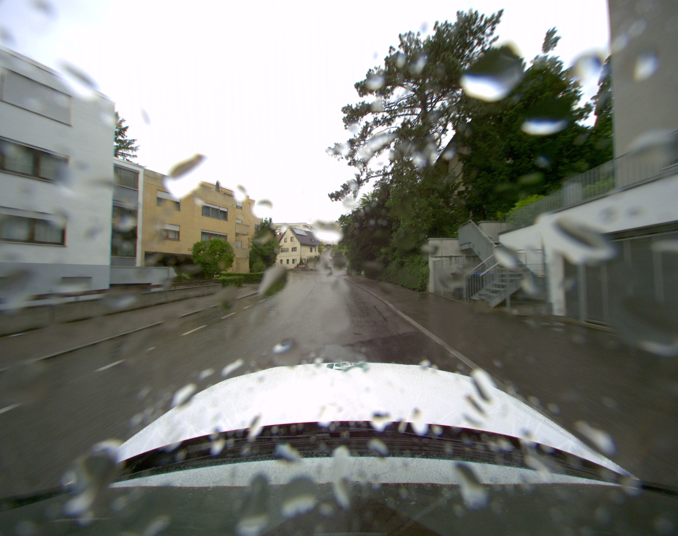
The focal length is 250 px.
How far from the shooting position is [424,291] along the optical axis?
1383 centimetres

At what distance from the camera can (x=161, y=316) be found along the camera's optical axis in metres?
8.01

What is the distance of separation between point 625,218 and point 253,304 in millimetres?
11929

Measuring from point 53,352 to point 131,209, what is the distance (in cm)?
2115

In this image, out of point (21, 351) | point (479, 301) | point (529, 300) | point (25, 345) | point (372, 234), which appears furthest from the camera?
point (372, 234)

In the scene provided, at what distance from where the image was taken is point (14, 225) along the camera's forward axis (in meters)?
10.5

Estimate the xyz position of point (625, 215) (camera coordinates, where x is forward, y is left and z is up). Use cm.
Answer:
(579, -644, 116)

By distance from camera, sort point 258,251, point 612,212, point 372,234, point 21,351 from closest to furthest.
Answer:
point 21,351, point 612,212, point 372,234, point 258,251

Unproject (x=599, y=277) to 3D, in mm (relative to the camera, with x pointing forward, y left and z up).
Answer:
(6762, -6804, -298)

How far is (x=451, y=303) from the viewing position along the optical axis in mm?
9662

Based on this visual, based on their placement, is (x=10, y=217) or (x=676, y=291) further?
(x=10, y=217)

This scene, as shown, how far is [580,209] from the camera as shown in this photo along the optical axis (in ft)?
22.8

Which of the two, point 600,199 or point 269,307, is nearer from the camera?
point 600,199

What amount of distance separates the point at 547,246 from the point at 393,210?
9.22m

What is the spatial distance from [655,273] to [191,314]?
12.7m

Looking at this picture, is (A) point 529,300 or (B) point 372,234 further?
(B) point 372,234

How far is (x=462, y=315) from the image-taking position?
304 inches

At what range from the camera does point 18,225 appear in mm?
10578

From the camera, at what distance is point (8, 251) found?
10.1 metres

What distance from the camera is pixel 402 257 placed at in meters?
18.2

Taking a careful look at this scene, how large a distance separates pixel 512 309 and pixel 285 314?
289 inches

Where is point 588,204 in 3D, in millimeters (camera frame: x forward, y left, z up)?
(6726, -6483, 1632)

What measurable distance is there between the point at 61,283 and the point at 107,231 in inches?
116
